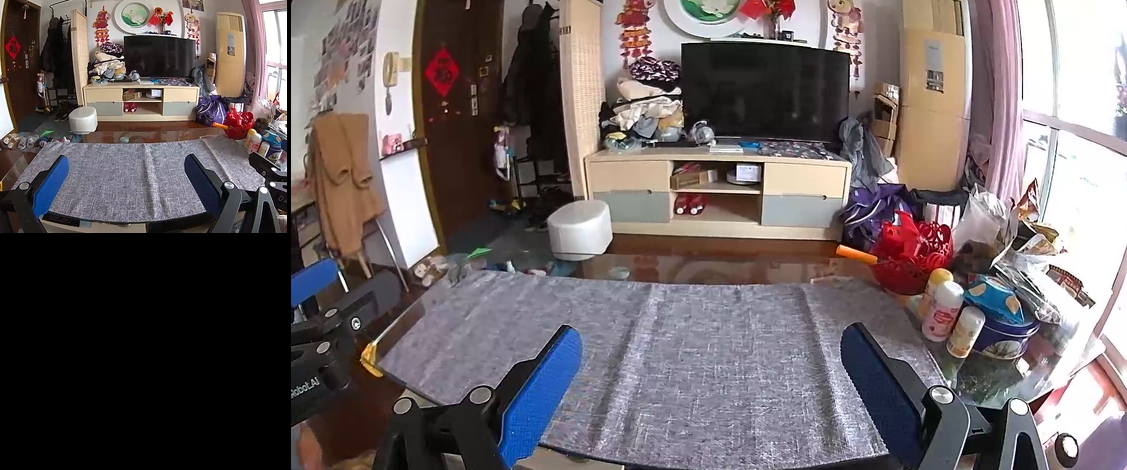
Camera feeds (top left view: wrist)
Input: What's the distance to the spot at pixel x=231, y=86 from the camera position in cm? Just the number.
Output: 176
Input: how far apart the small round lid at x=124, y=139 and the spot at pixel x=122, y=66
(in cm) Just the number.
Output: 140
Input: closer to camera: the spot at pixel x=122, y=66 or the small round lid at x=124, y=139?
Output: small round lid at x=124, y=139
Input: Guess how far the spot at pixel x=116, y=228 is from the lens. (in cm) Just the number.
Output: 40
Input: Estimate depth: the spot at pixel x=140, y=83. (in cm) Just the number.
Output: 175
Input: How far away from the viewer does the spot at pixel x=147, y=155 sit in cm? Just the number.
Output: 59
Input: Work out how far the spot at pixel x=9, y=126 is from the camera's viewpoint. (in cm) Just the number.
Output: 119
